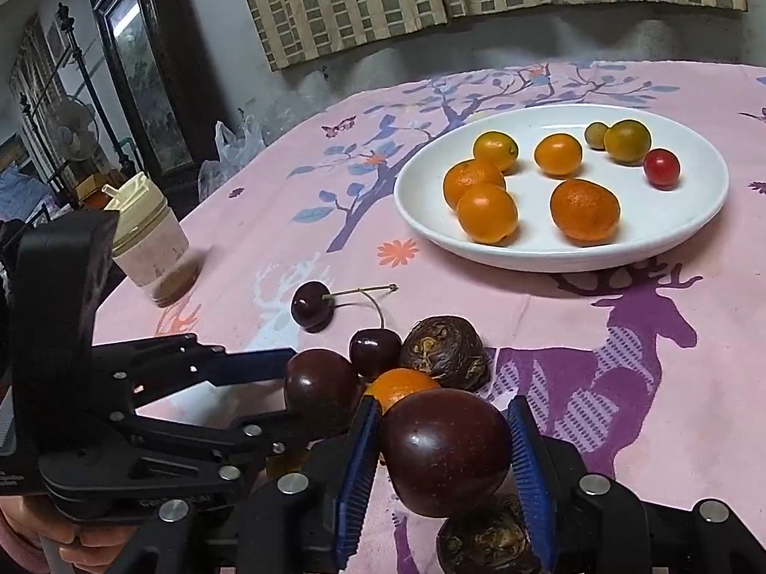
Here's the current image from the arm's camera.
If some code reports x(the brown drink) < x(the dark plum) for this photo, which way across the image, right or left, does its x-axis run? right
If the brown drink is tapped gently on its right side as the camera sees it, so it shifts a bit, are the dark plum and the brown drink further apart or closer together afterwards? further apart
Would the dark plum need a longer hook than the brown drink to pull it in to the camera? no
If pixels are streamed from the bottom row upward, does the dark plum arrive after the brown drink? no
